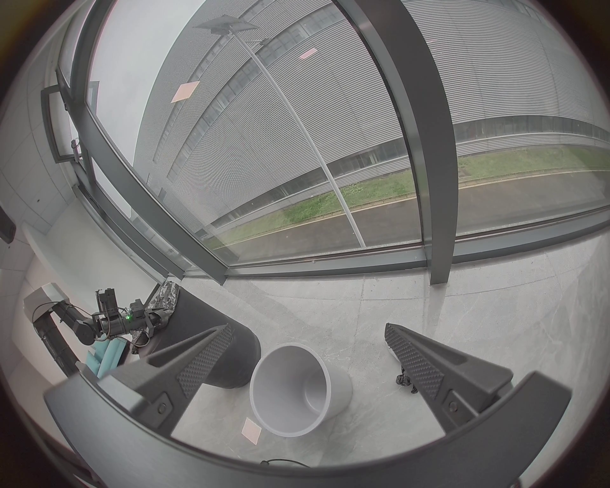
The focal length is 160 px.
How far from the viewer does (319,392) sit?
0.438 m

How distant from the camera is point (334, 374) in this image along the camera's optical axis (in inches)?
12.48

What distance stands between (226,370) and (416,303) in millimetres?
738

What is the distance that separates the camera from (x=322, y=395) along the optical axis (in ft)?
1.396

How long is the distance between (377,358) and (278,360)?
0.309m

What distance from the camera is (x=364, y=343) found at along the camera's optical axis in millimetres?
487

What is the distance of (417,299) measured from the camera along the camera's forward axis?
0.482m

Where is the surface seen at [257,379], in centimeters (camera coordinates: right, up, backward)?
(-13.0, -36.3, -35.8)

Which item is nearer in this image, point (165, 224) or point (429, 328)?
point (429, 328)

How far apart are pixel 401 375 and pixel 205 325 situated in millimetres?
646

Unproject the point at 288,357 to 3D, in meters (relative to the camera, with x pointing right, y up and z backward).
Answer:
(-0.047, -0.314, -0.403)

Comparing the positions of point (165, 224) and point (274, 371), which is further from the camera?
point (165, 224)

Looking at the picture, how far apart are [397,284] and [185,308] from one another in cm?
75.5

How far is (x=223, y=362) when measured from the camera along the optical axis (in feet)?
1.626

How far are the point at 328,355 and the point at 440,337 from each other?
37.8 centimetres

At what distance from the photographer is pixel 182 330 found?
0.412 meters

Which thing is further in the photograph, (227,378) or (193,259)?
(193,259)

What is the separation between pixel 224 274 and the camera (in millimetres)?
1308

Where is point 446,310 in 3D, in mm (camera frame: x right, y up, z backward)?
(446, -209, -399)

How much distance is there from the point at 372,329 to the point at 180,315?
2.104 ft

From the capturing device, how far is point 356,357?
18.35 inches
